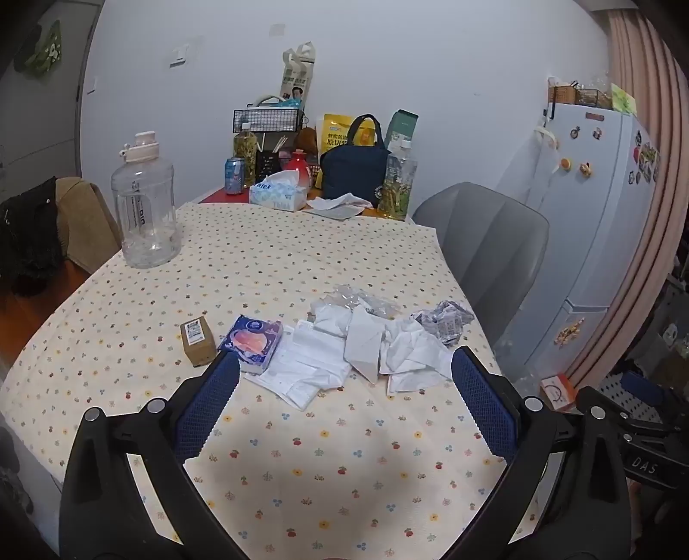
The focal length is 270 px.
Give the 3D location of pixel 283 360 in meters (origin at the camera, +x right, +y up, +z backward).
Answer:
(-0.064, -0.090, -0.268)

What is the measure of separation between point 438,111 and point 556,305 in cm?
98.8

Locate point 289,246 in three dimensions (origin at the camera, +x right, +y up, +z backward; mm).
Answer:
(-105, 56, -500)

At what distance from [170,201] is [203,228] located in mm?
149

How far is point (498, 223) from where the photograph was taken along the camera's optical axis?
27.91 inches

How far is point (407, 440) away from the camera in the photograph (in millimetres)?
207

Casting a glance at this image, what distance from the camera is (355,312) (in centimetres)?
28.0

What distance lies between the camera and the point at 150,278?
1.131 feet

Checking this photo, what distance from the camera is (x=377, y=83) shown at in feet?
2.861

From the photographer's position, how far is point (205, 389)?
7.6cm

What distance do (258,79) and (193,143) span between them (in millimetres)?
408

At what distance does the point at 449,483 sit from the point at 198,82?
1.436m

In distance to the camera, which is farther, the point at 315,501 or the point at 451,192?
the point at 451,192

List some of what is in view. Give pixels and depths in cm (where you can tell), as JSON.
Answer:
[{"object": "clear plastic water jug", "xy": [143, 202]}, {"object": "flat white paper sheet", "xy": [307, 366], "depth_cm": 26.1}, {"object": "purple tissue pack", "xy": [252, 343], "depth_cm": 26.3}, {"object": "crushed clear plastic wrapper", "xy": [361, 297]}, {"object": "crumpled printed foil packet", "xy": [446, 321], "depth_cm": 29.4}, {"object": "small brown cardboard box", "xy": [197, 340], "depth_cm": 23.6}]

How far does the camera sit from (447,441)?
206 millimetres

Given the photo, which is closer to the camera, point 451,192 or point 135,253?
point 135,253

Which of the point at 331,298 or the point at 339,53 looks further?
the point at 339,53

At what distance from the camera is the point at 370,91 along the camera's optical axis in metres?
0.892
